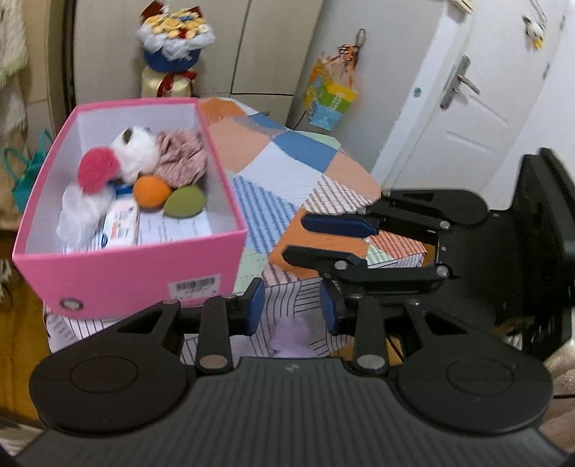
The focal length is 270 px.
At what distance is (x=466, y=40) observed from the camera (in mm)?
583

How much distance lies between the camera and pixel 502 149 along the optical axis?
108.3 centimetres

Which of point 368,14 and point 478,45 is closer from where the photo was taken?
point 478,45

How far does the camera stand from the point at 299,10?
92.4 cm

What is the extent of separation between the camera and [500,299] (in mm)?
114

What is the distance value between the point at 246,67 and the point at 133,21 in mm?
554

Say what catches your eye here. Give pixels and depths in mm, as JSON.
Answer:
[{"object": "white door", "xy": [478, 108], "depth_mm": 825}, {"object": "patchwork bed cover", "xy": [288, 169], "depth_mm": 493}, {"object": "orange ball", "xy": [152, 192], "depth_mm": 306}, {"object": "flower bouquet", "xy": [173, 47], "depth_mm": 611}, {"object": "red pompom", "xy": [97, 172], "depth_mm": 248}, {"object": "purple plush", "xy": [290, 340], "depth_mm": 321}]

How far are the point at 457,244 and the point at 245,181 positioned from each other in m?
0.351

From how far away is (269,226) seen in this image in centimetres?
37.9

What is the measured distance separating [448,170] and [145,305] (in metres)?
1.243

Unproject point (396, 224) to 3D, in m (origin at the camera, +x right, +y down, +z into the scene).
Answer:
(0.075, 0.003, 0.179)

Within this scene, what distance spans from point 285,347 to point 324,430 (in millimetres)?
301

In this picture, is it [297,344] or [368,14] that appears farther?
[368,14]

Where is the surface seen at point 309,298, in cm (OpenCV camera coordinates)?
(2.6, 10.5, 35.1)

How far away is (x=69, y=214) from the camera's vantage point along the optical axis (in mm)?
222

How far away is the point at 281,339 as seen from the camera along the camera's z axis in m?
0.319

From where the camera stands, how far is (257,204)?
15.86 inches
